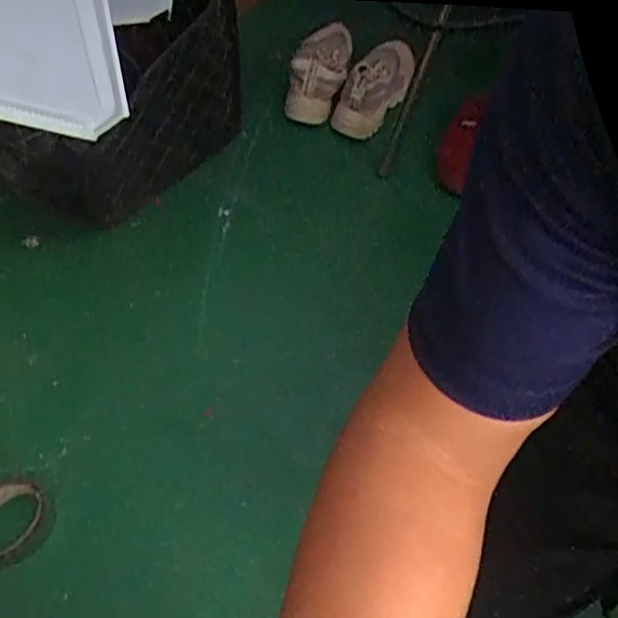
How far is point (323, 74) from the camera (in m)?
1.03
